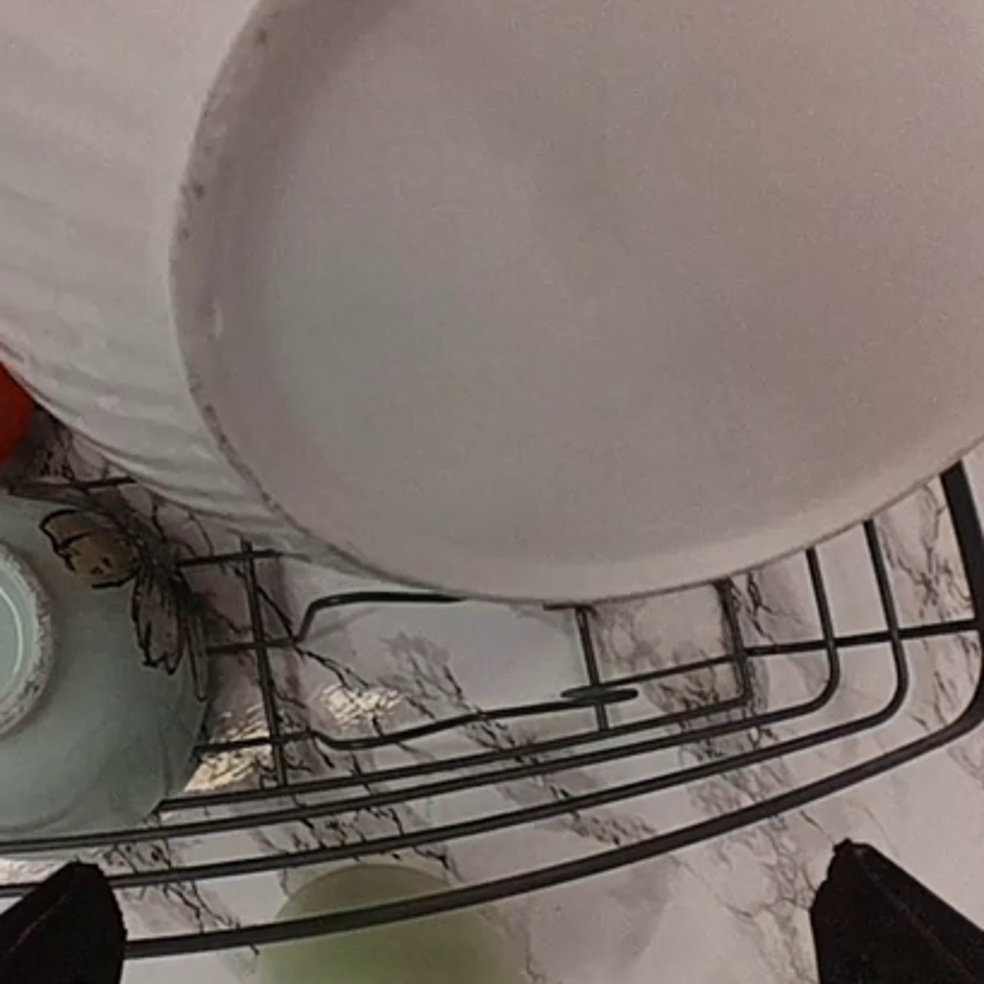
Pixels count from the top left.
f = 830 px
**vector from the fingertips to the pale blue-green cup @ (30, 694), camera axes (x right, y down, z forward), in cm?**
(-10.7, -0.3, 8.6)

